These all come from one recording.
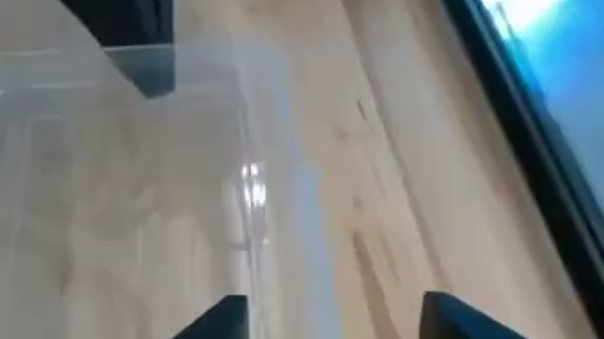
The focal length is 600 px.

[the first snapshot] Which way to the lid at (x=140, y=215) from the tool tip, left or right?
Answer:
left
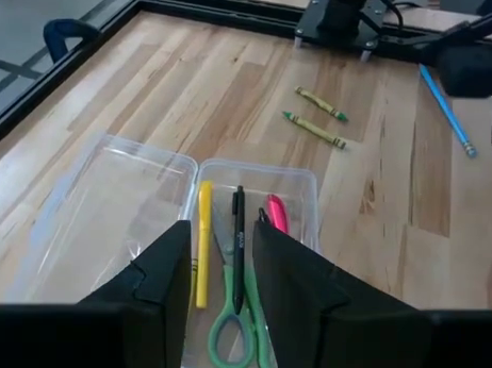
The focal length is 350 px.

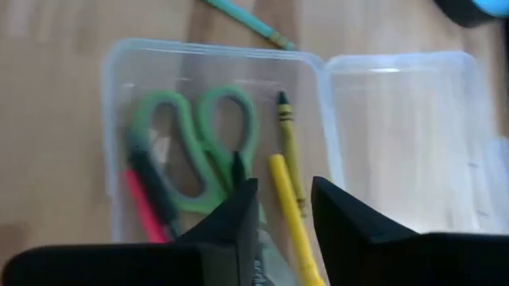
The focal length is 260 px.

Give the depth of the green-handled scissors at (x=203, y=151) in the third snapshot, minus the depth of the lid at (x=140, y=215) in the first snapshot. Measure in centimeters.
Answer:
-10.9 cm
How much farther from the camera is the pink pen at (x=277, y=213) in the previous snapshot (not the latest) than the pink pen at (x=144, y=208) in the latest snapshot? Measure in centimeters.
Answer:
24.3 cm
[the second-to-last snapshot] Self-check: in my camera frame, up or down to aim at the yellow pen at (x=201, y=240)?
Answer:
down
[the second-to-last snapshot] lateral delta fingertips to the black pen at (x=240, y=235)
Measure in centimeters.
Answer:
3.6 cm to the right
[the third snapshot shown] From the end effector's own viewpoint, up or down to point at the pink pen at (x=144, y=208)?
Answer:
down
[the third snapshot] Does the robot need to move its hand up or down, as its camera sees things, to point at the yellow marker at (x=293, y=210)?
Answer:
down
